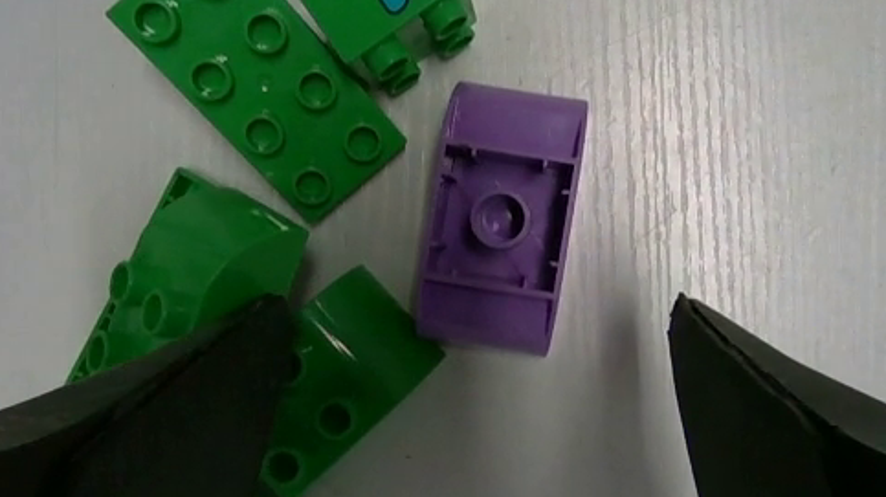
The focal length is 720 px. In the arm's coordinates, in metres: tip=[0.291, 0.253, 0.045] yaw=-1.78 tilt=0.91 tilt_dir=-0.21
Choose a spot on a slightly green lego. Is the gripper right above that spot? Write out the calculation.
Slightly green lego: at (204, 17)
Where the gripper would land: (480, 309)
Offset right in the picture ≈ -0.061 m
Offset up in the picture ≈ 0.064 m
Picture right, in the arm's axes = (cos(yaw), sin(yaw)) = (cos(-1.78), sin(-1.78)) = (-0.208, -0.978)
Picture up, in the arm's axes = (-sin(yaw), cos(yaw)) = (0.978, -0.208)
Move = offset right * picture right + offset up * picture up = -0.061 * (-0.208, -0.978) + 0.064 * (0.978, -0.208) = (0.075, 0.046) m
Target = tip + move = (0.291, 0.253) + (0.075, 0.046) = (0.366, 0.299) m
Length of the move = sqrt(0.075^2 + 0.046^2) = 0.088 m
Lined up (within 0.02 m)? 0.088 >= 0.02, so no
